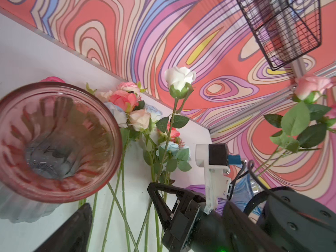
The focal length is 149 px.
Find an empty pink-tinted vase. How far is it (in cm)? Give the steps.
Position in the image: (10, 125)
Edge pixels: (45, 81), (59, 205)
Span in pixels = √((59 − 45)² + (205 − 81)²) = 125 px
Actual span ≈ 9.5 cm
Distance = focal length × actual span ÷ span in pixels = 149 × 9.5 ÷ 125 = 11.3 cm
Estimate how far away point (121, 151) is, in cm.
15.3
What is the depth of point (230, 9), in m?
0.423
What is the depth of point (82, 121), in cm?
16.3
